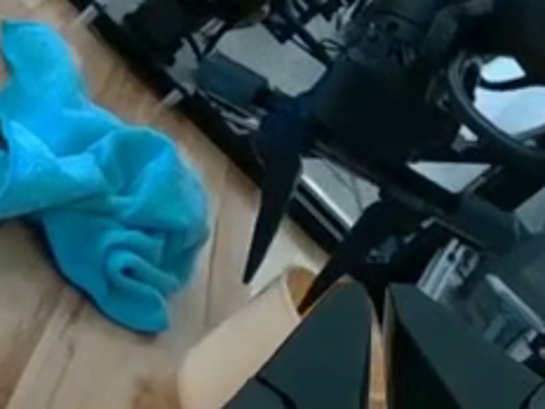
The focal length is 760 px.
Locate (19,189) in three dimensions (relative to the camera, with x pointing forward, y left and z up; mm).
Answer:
(369, 119, 7)

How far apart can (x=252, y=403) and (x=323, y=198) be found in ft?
2.54

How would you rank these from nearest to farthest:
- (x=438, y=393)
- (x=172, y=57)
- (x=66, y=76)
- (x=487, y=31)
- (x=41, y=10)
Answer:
(x=438, y=393) < (x=487, y=31) < (x=66, y=76) < (x=41, y=10) < (x=172, y=57)

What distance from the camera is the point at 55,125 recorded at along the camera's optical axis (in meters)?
0.47

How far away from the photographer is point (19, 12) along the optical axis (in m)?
0.60

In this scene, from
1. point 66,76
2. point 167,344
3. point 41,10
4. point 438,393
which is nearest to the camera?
point 438,393

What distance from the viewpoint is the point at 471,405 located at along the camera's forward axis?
70mm

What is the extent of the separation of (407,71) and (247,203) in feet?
1.10

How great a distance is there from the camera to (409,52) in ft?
1.39

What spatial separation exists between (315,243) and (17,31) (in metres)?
0.40

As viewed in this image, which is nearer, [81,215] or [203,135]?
[81,215]

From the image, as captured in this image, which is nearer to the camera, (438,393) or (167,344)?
(438,393)

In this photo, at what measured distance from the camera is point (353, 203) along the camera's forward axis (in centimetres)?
89.5

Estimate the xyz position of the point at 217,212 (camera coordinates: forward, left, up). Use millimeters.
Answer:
(654, 46, -7)

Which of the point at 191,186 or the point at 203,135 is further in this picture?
the point at 203,135

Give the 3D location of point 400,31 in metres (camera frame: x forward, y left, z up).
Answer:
(0.425, -0.073, 0.098)

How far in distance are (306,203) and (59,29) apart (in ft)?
1.04

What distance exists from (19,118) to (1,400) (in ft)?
0.66

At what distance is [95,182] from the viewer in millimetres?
416

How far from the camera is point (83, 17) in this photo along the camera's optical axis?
28.06 inches

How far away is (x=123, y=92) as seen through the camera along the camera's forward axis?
0.67 metres

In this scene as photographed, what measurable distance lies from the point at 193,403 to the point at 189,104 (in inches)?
16.16

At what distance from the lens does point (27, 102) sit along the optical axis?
1.579 feet
